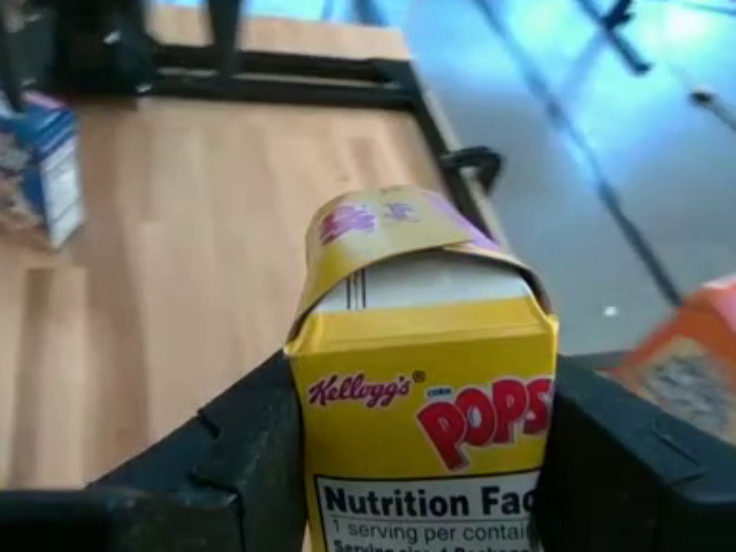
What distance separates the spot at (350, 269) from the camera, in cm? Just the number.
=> 9.2
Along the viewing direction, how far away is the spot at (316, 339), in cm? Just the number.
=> 8.4
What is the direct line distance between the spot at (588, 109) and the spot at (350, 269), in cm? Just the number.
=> 282.5
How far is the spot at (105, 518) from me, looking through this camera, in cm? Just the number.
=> 3.7
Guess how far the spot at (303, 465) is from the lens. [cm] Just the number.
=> 8.9
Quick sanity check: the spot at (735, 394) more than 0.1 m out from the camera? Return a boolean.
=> True
